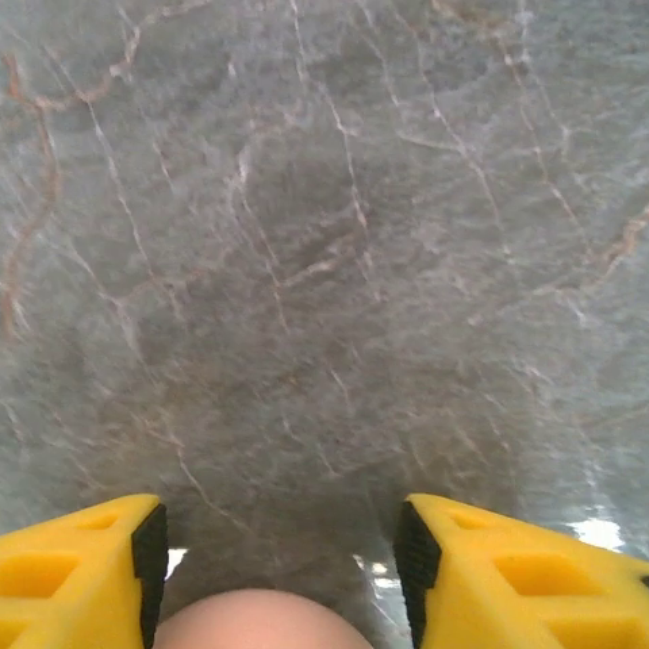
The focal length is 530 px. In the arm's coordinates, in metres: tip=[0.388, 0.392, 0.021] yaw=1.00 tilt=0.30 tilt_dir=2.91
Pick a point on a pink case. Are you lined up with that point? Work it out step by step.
Pink case: at (250, 622)
Spot straight below the gripper: (284, 517)
Offset right in the image ≈ -0.003 m
Offset up in the image ≈ -0.012 m
Image right, in the arm's axes = (cos(yaw), sin(yaw)) = (cos(1.00), sin(1.00)) = (0.540, 0.841)
Image up, in the arm's axes = (-sin(yaw), cos(yaw)) = (-0.841, 0.540)
Move = offset right · image right + offset up · image up = -0.003 · (0.540, 0.841) + (-0.012) · (-0.841, 0.540) = (0.008, -0.009) m
Goal = tip + move = (0.388, 0.392) + (0.008, -0.009) = (0.396, 0.383) m
Distance to move = √(0.008² + (-0.009)²) = 0.012 m
Lined up (within 0.02 m)? 0.012 < 0.02, so yes
